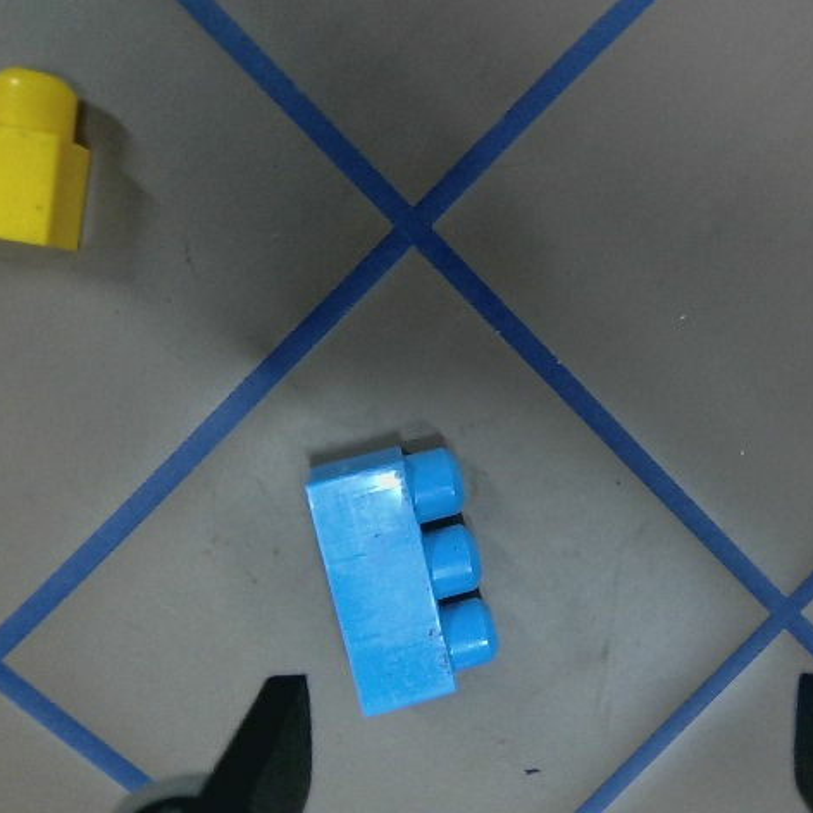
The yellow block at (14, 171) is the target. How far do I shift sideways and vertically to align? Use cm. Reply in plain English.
The lateral and vertical move bringing the gripper in line with the yellow block at (14, 171) is 17.0 centimetres left and 12.1 centimetres up.
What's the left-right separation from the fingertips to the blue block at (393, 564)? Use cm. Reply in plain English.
To be in line with the blue block at (393, 564), the fingertips should slide 5.1 centimetres left.
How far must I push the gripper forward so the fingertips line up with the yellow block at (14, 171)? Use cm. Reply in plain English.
The remaining forward travel before the fingers are even with the yellow block at (14, 171) is 11.3 centimetres.
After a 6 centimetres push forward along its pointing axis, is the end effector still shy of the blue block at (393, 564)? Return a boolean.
true
